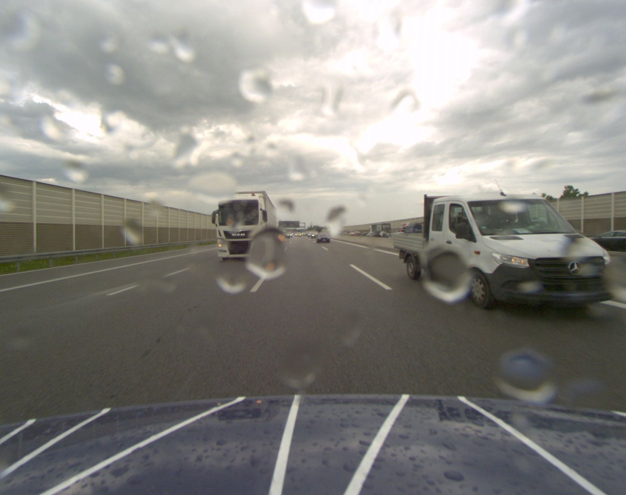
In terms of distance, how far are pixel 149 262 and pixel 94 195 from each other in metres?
15.9

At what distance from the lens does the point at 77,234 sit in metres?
26.4

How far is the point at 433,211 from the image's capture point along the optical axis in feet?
31.3

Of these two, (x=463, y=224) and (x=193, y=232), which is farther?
(x=193, y=232)

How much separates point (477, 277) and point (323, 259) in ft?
34.5

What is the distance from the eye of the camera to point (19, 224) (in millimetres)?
20701

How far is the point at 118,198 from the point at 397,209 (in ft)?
105

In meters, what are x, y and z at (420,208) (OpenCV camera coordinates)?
(3.78, -1.39, 11.36)

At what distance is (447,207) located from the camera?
11191mm

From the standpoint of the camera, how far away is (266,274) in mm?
12360

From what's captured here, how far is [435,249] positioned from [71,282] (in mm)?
12564

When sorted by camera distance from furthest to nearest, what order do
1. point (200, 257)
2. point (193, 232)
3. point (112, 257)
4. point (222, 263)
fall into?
point (193, 232), point (112, 257), point (200, 257), point (222, 263)

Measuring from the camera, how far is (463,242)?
8419 millimetres

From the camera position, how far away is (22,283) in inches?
448

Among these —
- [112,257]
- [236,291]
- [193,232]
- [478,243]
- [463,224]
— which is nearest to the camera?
[478,243]

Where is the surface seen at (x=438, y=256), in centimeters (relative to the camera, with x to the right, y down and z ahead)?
(321, 22, 834)

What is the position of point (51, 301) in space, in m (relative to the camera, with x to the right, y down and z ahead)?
(-6.88, 1.41, 8.15)

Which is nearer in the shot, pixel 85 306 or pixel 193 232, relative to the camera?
pixel 85 306

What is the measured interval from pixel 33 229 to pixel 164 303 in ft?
71.2

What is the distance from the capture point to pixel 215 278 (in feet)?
38.1

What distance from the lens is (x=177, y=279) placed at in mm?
11432

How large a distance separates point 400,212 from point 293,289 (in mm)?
4513
